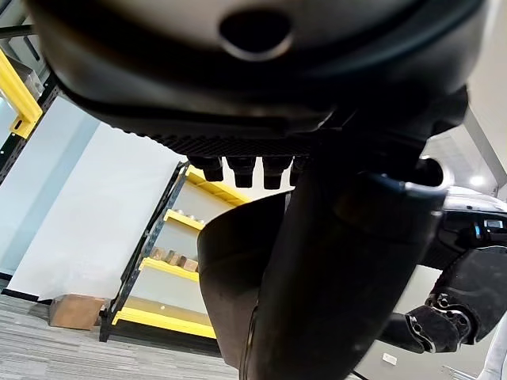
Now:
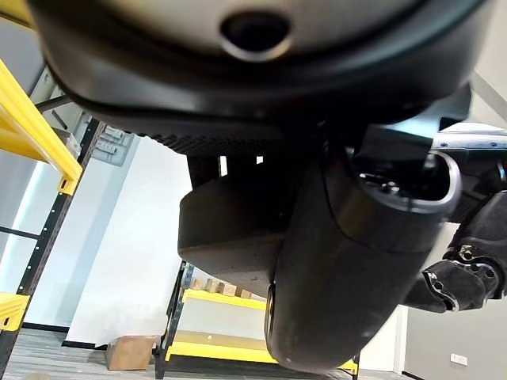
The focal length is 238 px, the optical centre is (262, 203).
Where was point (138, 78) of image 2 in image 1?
on the gripper
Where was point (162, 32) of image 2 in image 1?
on the gripper
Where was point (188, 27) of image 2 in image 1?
on the gripper
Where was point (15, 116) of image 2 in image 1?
out of view
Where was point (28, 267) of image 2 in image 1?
out of view
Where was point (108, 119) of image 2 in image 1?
on the gripper
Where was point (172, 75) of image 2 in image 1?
on the gripper
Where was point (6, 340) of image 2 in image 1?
out of view
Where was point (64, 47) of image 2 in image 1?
on the gripper
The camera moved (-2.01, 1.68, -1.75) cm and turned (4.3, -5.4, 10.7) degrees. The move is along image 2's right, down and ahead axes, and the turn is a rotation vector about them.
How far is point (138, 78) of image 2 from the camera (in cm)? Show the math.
Match in image 1: it moves with the camera, so can't triangulate
Depth by eye ≈ 5.2 cm
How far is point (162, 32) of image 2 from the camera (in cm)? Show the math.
Match in image 1: it moves with the camera, so can't triangulate
Depth by eye ≈ 4.6 cm
